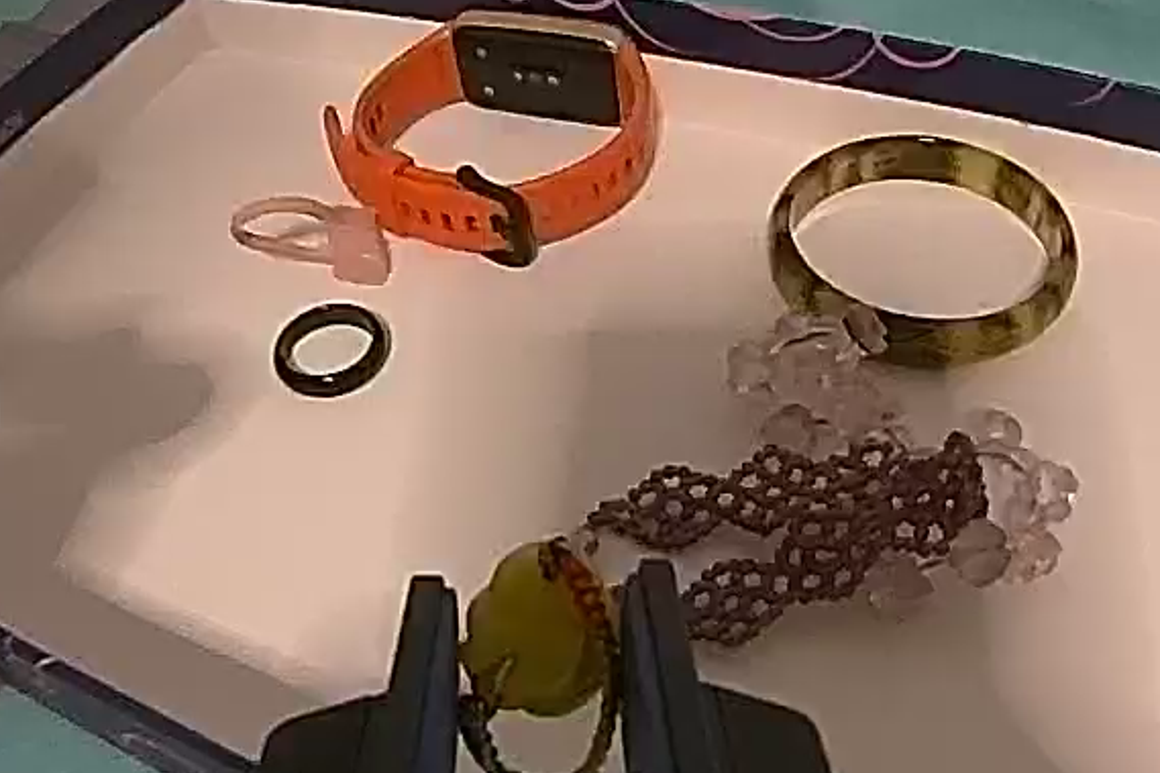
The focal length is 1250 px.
Suppose a depth-based mist overlay is applied to the picture. Which of the orange watch or the yellow pendant would be hidden less by the mist?
the yellow pendant
If the photo is trimmed a little at a time from the top, which of the orange watch or the yellow pendant gets cut off first?
the orange watch
If a flash went off at the camera, which object would its light reach last, the yellow pendant or the orange watch?
the orange watch
